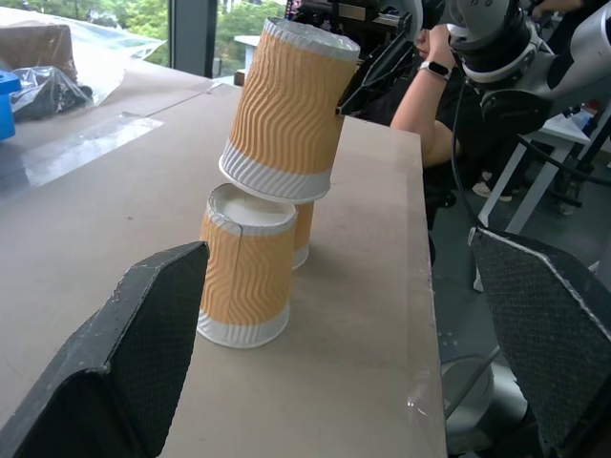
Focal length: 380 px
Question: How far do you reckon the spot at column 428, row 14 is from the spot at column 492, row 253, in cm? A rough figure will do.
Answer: Approx. 25 centimeters

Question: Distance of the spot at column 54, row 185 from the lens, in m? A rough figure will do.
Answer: Approx. 0.33 meters

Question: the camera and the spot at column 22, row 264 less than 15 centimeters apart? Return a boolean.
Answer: False

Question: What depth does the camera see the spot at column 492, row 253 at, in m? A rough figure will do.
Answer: Approx. 0.09 meters

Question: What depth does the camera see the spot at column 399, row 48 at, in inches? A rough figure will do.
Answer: Approx. 9 inches

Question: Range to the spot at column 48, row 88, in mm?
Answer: Approx. 435 millimeters

